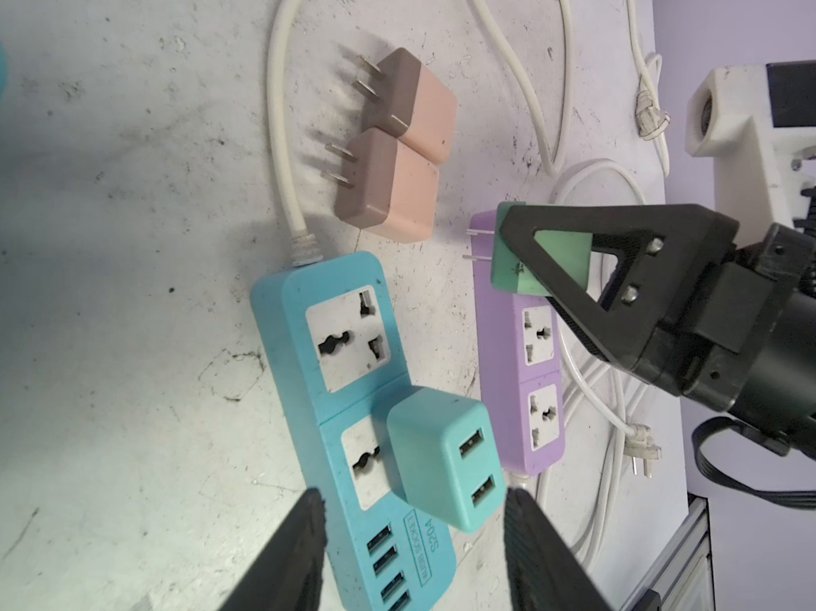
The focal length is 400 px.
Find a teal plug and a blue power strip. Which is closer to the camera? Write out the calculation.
Teal plug: at (440, 432), depth: about 14.0 cm
Blue power strip: at (389, 546), depth: about 17.6 cm
Compare the depths: 14.0 < 17.6
Answer: teal plug
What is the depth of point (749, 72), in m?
0.176
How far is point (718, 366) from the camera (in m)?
0.138
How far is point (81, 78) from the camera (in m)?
0.138
